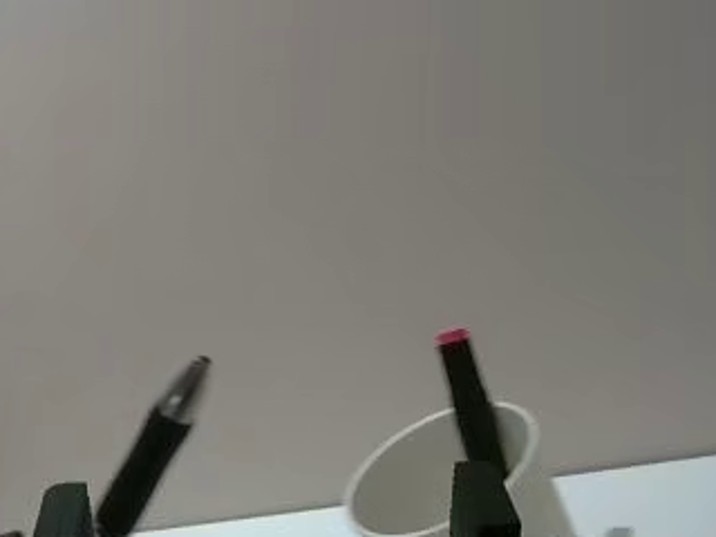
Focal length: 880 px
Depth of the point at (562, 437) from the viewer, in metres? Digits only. 0.535
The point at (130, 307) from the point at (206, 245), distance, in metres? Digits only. 0.094
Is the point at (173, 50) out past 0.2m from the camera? yep
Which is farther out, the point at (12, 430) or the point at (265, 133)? point at (12, 430)
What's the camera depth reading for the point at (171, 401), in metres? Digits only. 0.216
